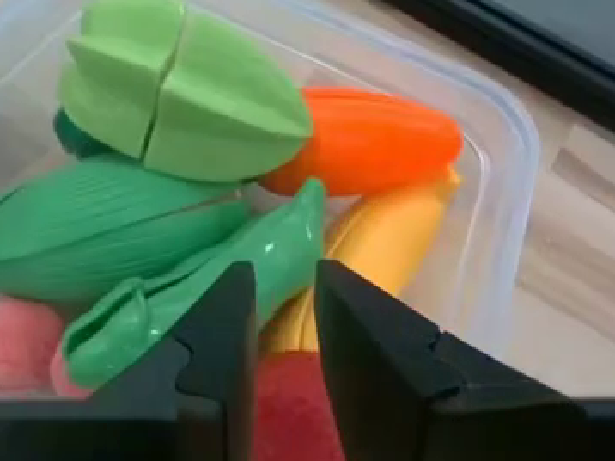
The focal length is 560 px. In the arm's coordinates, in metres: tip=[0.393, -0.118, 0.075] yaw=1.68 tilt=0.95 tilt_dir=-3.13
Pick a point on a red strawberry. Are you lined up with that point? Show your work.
Red strawberry: pixel (292, 415)
Going straight down, the gripper lands at: (226, 393)
Error right in the picture ≈ 0.010 m
Error up in the picture ≈ -0.016 m
Picture right, in the arm's axes = (cos(yaw), sin(yaw)) = (cos(1.68), sin(1.68)) = (-0.109, 0.994)
Picture up, in the arm's axes = (-sin(yaw), cos(yaw)) = (-0.994, -0.109)
Move = error right × picture right + error up × picture up = 0.010 × (-0.109, 0.994) + (-0.016) × (-0.994, -0.109) = (0.015, 0.012) m
New position = tip + move = (0.393, -0.118) + (0.015, 0.012) = (0.408, -0.106) m
Length of the move = √(0.015² + 0.012²) = 0.019 m
Lined up (within 0.02 m)? 0.019 < 0.02, so yes
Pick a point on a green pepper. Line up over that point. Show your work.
Green pepper: pixel (170, 90)
Going straight down, the gripper lands at: (226, 393)
Error right in the picture ≈ -0.026 m
Error up in the picture ≈ 0.063 m
Picture right, in the arm's axes = (cos(yaw), sin(yaw)) = (cos(1.68), sin(1.68)) = (-0.109, 0.994)
Picture up, in the arm's axes = (-sin(yaw), cos(yaw)) = (-0.994, -0.109)
Move = error right × picture right + error up × picture up = -0.026 × (-0.109, 0.994) + 0.063 × (-0.994, -0.109) = (-0.060, -0.033) m
New position = tip + move = (0.393, -0.118) + (-0.060, -0.033) = (0.333, -0.151) m
Length of the move = √((-0.060)² + (-0.033)²) = 0.068 m
Lined up before moving (within 0.02 m)? 0.068 ≥ 0.02, so no
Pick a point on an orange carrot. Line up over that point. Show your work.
Orange carrot: pixel (378, 147)
Going straight down, the gripper lands at: (226, 393)
Error right in the picture ≈ 0.040 m
Error up in the picture ≈ 0.063 m
Picture right, in the arm's axes = (cos(yaw), sin(yaw)) = (cos(1.68), sin(1.68)) = (-0.109, 0.994)
Picture up, in the arm's axes = (-sin(yaw), cos(yaw)) = (-0.994, -0.109)
Move = error right × picture right + error up × picture up = 0.040 × (-0.109, 0.994) + 0.063 × (-0.994, -0.109) = (-0.067, 0.033) m
New position = tip + move = (0.393, -0.118) + (-0.067, 0.033) = (0.326, -0.085) m
Length of the move = √((-0.067)² + 0.033²) = 0.075 m
Lined up before moving (within 0.02 m)? 0.075 ≥ 0.02, so no
